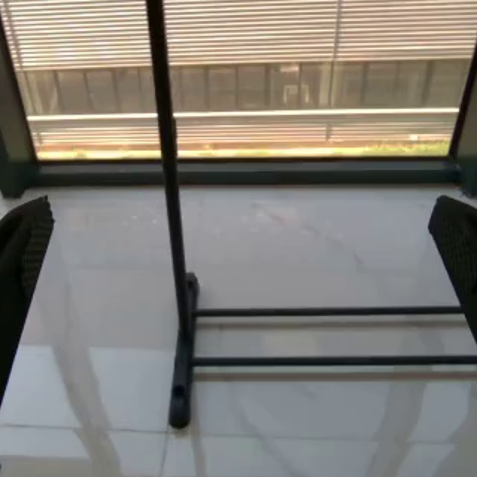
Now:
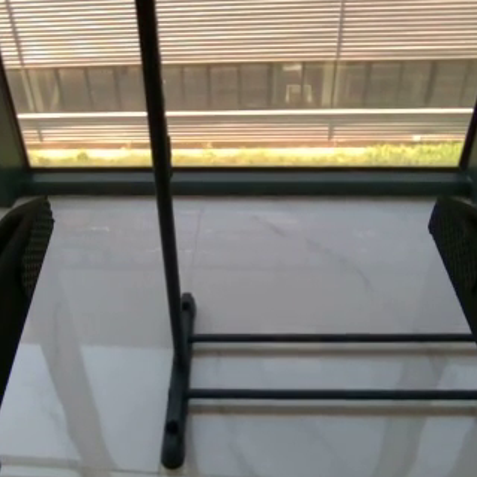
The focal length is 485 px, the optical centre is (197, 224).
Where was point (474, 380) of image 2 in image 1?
[467, 348]
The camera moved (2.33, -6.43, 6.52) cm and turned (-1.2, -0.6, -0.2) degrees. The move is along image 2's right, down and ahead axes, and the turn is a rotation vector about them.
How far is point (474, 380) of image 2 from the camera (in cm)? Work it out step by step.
Same point in image 1: (467, 348)
Lens distortion: small
Corrected for the turn = (467, 348) rotated by (1.2, 0.6, 0.2) degrees = (472, 339)
Shift in y = 339 − 380 = -41 px
Pixels from centre = 339 − 224 = 115 px
Depth = (focal length × move down − pixels from centre × move ahead) / shift = (485 × (-6.43) − 115 × 6.52) / (-41) = (-3118.55 − 749.8) / (-41) = -3868.35 / (-41) = 94.3 cm
